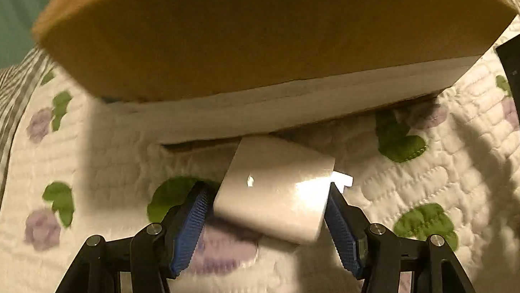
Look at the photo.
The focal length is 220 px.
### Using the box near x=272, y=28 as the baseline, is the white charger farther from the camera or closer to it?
farther

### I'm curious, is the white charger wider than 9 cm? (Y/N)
N

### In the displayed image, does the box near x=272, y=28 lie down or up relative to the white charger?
up

